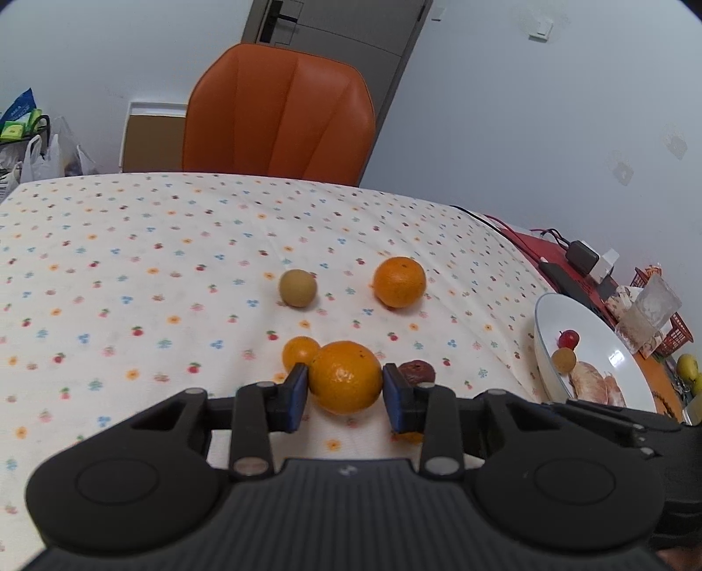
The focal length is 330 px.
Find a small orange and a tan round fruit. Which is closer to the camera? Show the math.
Small orange: at (301, 352), depth ≈ 18.4 cm
Tan round fruit: at (297, 288), depth ≈ 22.6 cm
Depths: 18.4 < 22.6
Answer: small orange
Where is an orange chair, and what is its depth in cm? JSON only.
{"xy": [281, 110], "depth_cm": 76.4}
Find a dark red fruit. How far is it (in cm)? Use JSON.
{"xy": [417, 371], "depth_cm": 19.7}
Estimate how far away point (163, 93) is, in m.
1.217
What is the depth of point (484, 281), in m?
0.360
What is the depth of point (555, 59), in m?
0.734
